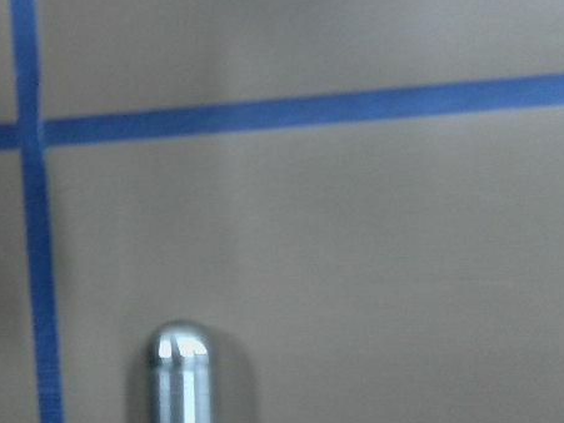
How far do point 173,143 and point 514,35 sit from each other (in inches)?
4.33

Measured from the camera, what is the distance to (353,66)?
18.3cm

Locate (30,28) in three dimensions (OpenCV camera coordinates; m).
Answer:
(-0.085, -0.062, 0.191)

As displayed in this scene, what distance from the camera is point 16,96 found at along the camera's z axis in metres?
0.194

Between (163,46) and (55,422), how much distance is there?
136mm

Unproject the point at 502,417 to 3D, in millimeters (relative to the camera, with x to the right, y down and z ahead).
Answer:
(69, 64, 189)

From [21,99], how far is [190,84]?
6.0 centimetres

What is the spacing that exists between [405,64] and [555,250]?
0.238ft

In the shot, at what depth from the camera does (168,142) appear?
0.190 meters

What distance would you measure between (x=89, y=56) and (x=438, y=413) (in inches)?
6.40

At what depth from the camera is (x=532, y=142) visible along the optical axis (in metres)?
0.180

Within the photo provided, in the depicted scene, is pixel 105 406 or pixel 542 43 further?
pixel 105 406

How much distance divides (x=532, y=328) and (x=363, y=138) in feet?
0.256

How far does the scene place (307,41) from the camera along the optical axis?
0.601 feet

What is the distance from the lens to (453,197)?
184 millimetres

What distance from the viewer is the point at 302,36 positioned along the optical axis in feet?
0.602

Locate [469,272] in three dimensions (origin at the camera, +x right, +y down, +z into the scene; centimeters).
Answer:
(5.8, 1.9, 18.6)

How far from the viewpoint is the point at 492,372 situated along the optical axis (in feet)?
0.616

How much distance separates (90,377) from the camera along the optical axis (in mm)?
200
